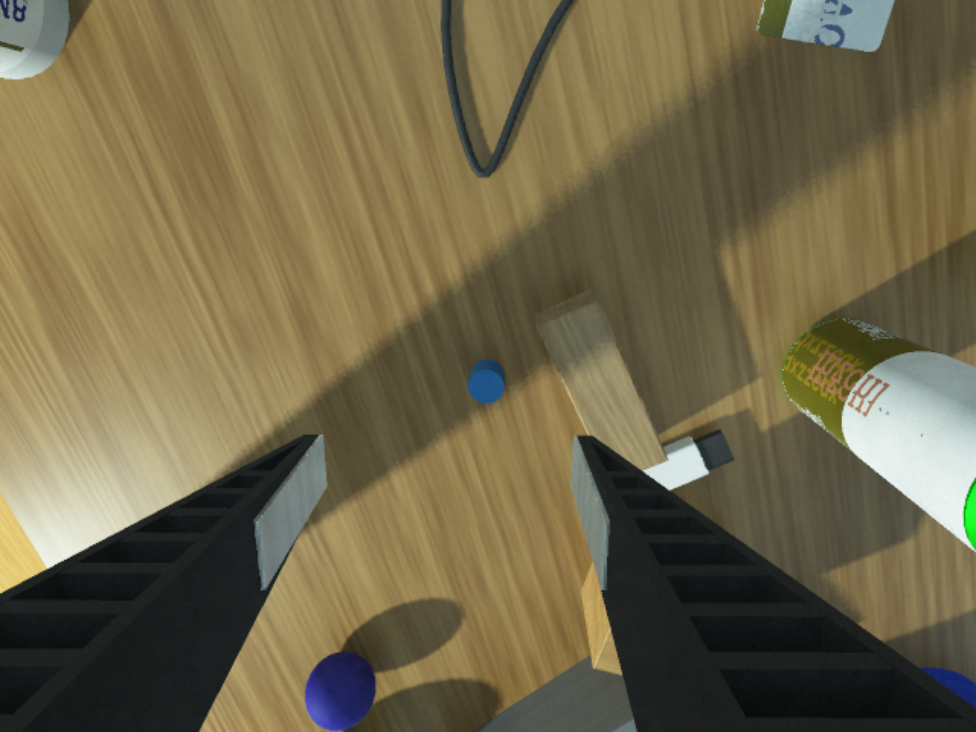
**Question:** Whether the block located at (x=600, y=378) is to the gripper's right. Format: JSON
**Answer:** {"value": true}

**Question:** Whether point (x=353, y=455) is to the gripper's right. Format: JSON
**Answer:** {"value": false}

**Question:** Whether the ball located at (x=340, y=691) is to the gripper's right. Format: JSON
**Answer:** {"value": false}

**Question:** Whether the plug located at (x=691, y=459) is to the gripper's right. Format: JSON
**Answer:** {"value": true}

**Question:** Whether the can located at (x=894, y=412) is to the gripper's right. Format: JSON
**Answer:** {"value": true}

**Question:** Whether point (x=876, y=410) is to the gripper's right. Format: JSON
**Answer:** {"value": true}

